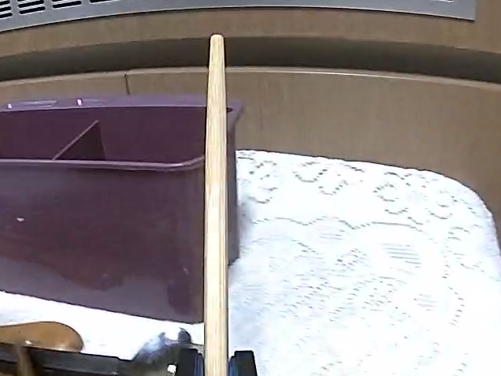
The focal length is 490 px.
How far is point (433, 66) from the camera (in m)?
0.354
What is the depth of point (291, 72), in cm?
38.1
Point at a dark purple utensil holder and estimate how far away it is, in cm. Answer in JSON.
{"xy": [76, 202], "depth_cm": 25.7}
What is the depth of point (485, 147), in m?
0.371
